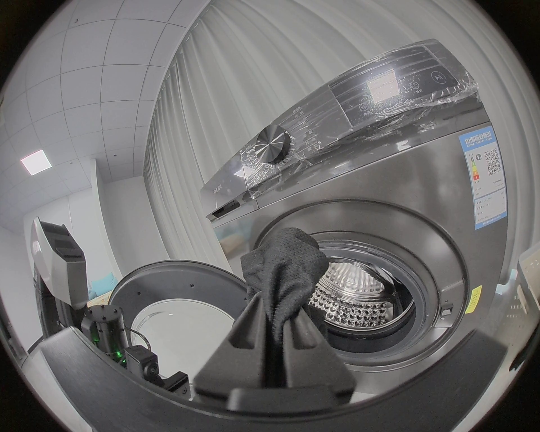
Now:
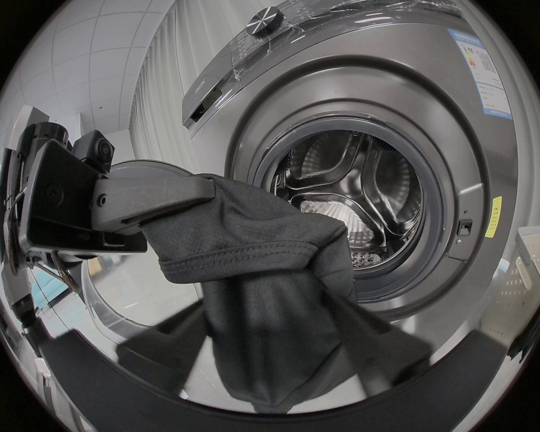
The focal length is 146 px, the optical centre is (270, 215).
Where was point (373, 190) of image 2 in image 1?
hidden
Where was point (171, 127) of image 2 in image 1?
[185, 185]
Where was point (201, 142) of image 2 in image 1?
[224, 236]
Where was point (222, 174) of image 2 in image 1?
[246, 265]
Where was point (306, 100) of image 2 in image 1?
[313, 228]
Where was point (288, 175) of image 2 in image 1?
hidden
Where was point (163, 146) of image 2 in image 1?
[179, 201]
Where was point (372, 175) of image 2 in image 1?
hidden
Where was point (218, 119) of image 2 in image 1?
[239, 225]
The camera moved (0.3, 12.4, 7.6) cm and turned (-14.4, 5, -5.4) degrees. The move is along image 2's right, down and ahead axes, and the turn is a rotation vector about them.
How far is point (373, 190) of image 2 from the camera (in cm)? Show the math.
In image 1: hidden, so can't triangulate
Estimated depth ≈ 39.9 cm
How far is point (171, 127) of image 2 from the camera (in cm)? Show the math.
In image 1: (185, 185)
Lens distortion: too large to triangulate
Estimated depth ≈ 111.6 cm
